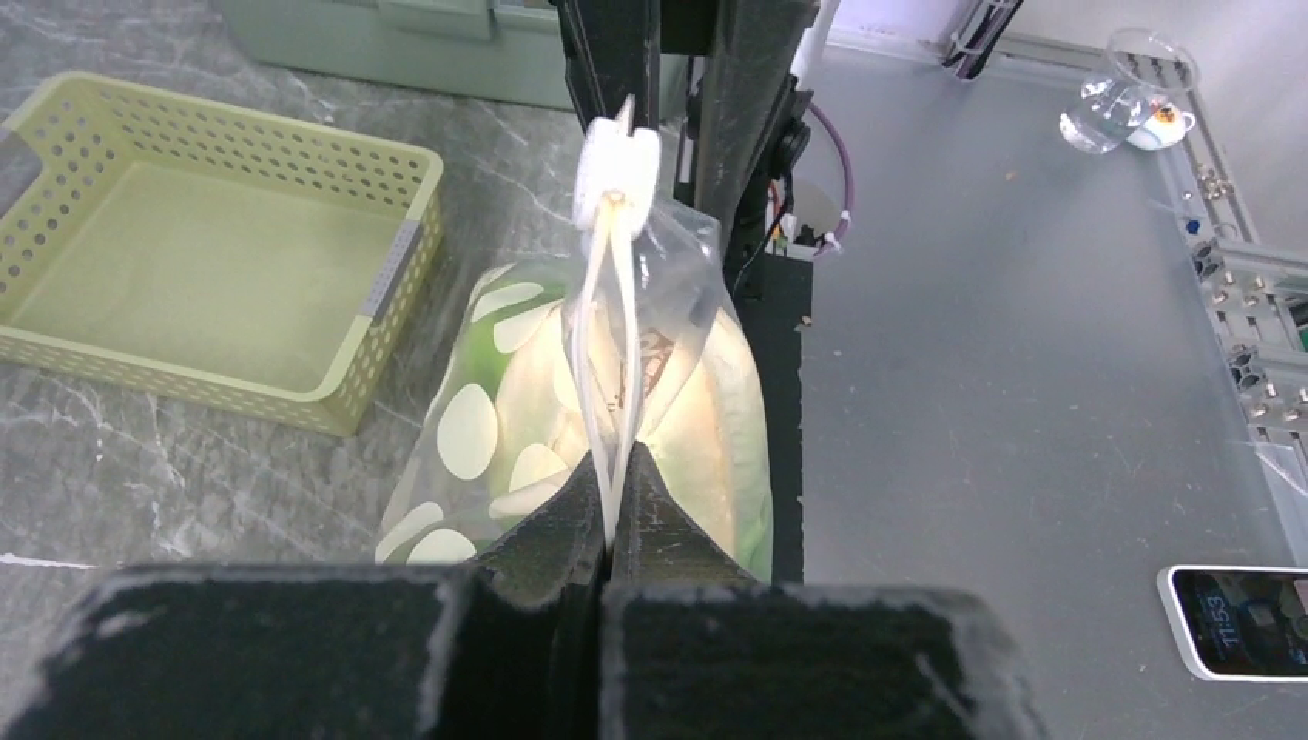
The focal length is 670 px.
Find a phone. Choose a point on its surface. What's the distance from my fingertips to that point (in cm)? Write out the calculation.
Where the fingertips would meet: at (624, 452), depth ~ 14.9 cm
Phone: at (1242, 617), depth ~ 46.6 cm
Ahead = object depth - fingertip depth = 46.6 - 14.9 = 31.7 cm
Right of the fingertips ~ 42.4 cm
Down from the fingertips ~ 15.5 cm
Total distance = sqrt(ahead**2 + right**2 + down**2) = sqrt(31.7**2 + 42.4**2 + 15.5**2) = 55.2 cm
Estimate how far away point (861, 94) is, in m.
0.693
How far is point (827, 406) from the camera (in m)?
0.517
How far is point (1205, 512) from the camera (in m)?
0.514
